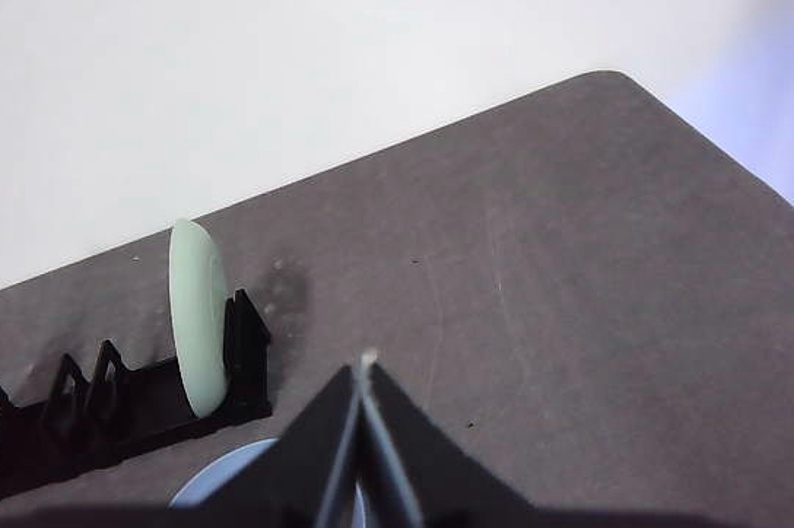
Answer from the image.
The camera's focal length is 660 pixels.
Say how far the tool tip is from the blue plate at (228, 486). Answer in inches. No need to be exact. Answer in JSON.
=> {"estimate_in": 2}
